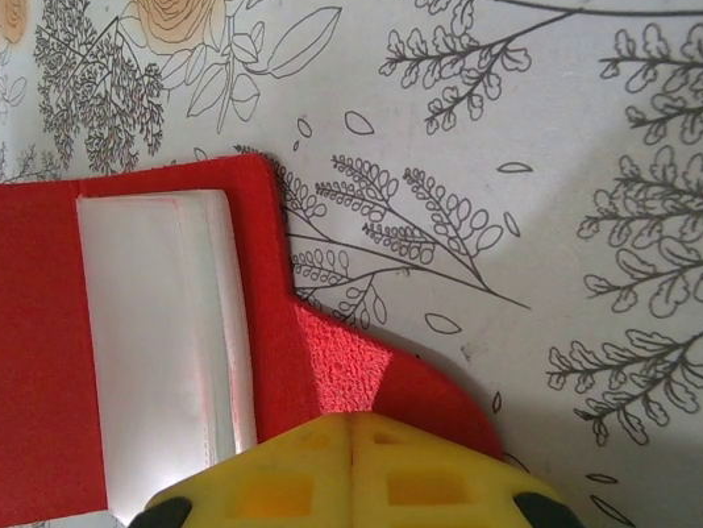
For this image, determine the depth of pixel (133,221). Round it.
It's about 13 centimetres away.

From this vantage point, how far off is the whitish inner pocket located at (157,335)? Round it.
Roughly 12 centimetres.

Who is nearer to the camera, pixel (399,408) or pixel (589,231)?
Pixel (589,231), it seems.

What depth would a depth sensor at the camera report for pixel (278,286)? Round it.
About 10 centimetres.

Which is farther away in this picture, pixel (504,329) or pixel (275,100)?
Pixel (275,100) is farther.

